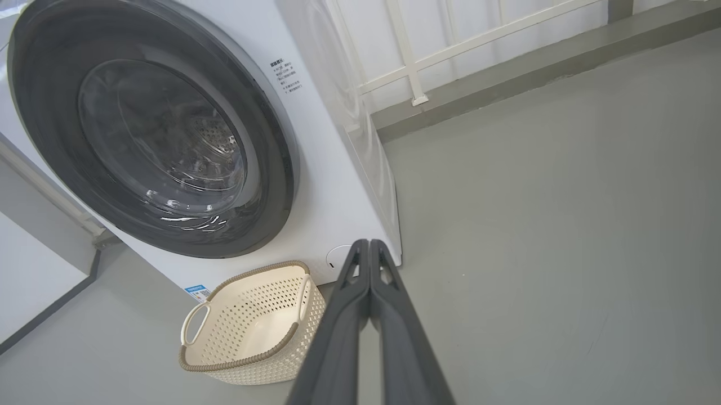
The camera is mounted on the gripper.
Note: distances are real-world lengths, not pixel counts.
The spot at x=90, y=225 and the spot at x=221, y=76 are 173.9 centimetres apart.
For the spot at x=119, y=212 versus the spot at x=284, y=50, the deeper object is the spot at x=119, y=212.
In this image, the depth of the spot at x=421, y=115 is roughly 113.0 centimetres.
The straight-line distance between the spot at x=280, y=165 and the spot at x=119, y=212 is 37.8 centimetres.
Of the spot at x=90, y=225 and the spot at x=613, y=172, the one nearer the lens is the spot at x=613, y=172.
